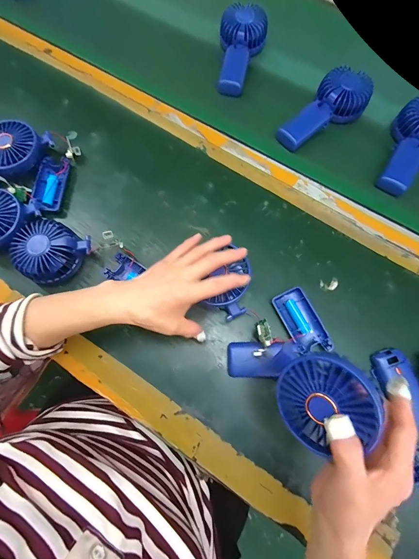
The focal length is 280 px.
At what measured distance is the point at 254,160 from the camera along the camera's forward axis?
46.3 centimetres

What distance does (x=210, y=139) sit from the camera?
1.545ft

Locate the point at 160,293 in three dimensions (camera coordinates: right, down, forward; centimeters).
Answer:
(-5.3, 1.5, 29.8)

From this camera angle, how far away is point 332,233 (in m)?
0.420

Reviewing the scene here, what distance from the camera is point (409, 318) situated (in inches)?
15.89

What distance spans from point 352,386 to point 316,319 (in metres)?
0.125

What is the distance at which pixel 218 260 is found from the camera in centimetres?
32.6

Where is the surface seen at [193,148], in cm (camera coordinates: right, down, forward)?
(-2.7, -21.8, 46.4)

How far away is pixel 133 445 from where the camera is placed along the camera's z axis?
0.364 m

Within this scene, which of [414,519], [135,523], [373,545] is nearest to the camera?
[135,523]

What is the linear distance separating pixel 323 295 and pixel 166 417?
0.885 feet

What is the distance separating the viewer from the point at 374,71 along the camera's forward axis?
569mm

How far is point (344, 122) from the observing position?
48.4cm

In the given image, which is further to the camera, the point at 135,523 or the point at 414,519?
the point at 414,519

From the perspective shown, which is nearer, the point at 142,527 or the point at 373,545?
the point at 142,527

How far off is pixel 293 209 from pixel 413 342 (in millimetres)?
261

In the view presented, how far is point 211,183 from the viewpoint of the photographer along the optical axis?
0.445 meters

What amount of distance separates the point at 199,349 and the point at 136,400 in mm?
103

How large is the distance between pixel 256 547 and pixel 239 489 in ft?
3.051

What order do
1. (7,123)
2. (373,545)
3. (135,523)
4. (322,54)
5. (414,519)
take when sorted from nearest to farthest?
(135,523) → (373,545) → (414,519) → (7,123) → (322,54)

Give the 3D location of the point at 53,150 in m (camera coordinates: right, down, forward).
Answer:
(-0.253, -0.209, 0.450)

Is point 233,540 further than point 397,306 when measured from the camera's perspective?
Yes

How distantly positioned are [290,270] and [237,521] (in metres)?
0.443
